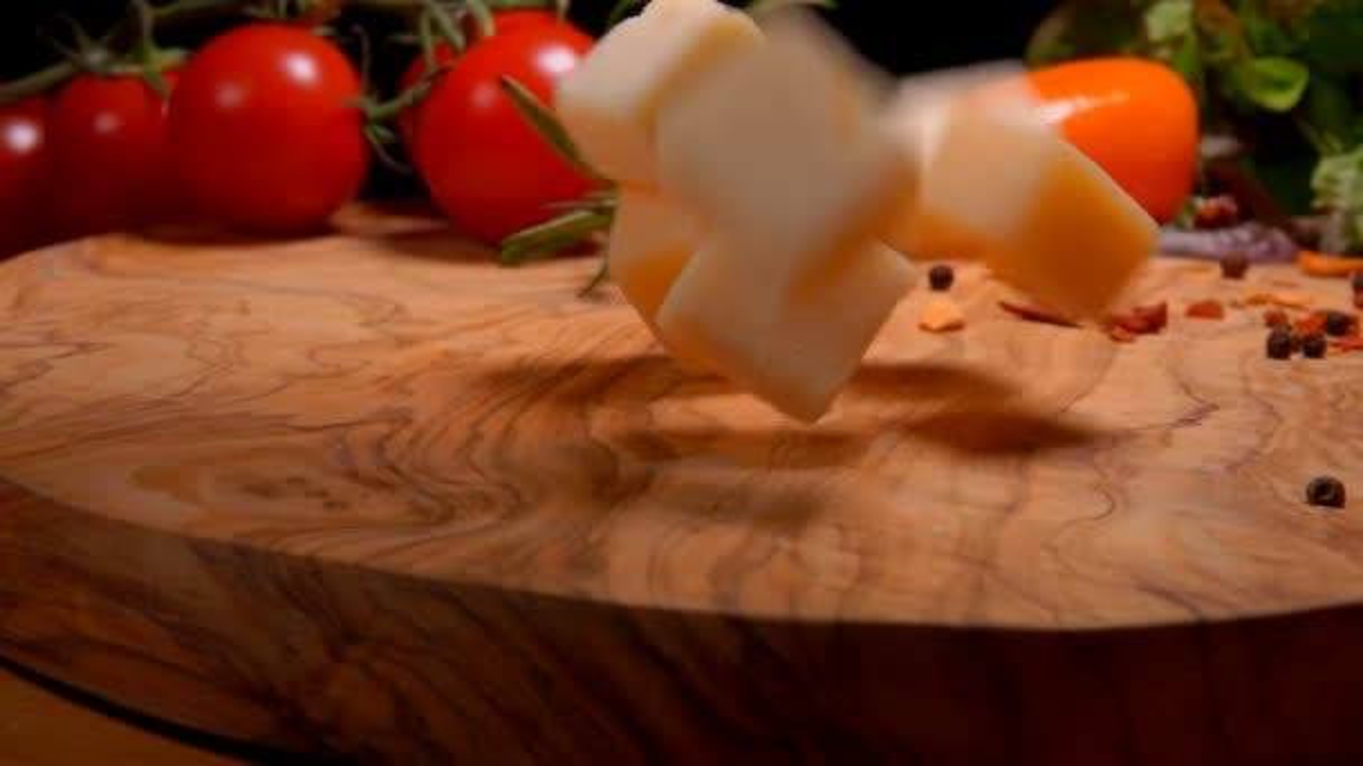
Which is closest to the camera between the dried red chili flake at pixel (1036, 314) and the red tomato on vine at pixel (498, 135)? Between the dried red chili flake at pixel (1036, 314) and the red tomato on vine at pixel (498, 135), the one that comes first in depth is the dried red chili flake.
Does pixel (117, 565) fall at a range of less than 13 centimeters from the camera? no
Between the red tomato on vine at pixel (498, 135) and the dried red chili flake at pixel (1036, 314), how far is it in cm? The distance of the dried red chili flake at pixel (1036, 314) from the red tomato on vine at pixel (498, 135) is about 10 centimeters.
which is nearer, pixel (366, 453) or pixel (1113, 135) The nearer to the camera, of pixel (366, 453) and pixel (1113, 135), is pixel (366, 453).
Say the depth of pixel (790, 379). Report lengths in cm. The distance between the lens and pixel (790, 379) is 32 centimeters.
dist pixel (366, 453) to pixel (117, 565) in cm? Pixel (117, 565) lies at a distance from pixel (366, 453) of about 4 centimeters.
